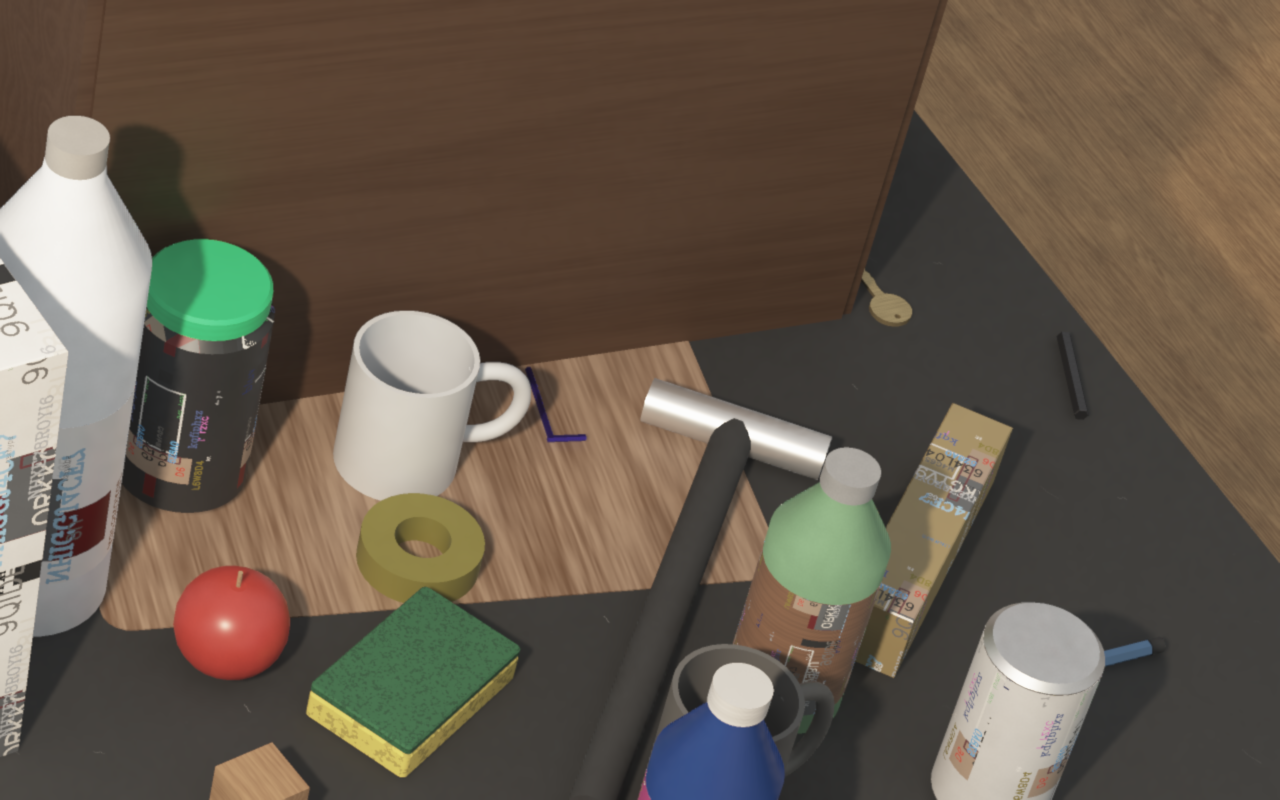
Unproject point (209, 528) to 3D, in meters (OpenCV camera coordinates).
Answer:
(-0.239, 0.071, 2.111)

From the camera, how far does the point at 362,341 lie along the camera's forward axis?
2.134 meters

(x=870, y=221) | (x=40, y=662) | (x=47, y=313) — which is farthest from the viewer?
(x=870, y=221)

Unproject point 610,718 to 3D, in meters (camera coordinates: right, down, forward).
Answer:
(-0.016, 0.170, 2.032)

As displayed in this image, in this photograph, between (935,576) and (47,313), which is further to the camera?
(935,576)

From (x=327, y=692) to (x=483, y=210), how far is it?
0.310 m

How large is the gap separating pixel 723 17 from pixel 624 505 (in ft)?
0.944

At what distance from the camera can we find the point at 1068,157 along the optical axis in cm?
362.9

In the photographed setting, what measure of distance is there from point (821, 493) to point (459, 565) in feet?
0.732

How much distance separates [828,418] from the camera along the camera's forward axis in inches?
89.74

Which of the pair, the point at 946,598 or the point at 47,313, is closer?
the point at 47,313

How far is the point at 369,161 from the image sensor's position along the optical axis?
2.090m

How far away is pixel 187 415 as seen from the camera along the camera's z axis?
2057 millimetres

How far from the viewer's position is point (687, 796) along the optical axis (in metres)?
1.854

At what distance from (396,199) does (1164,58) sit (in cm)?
180.0

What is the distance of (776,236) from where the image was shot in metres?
2.271

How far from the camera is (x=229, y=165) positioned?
6.724 feet
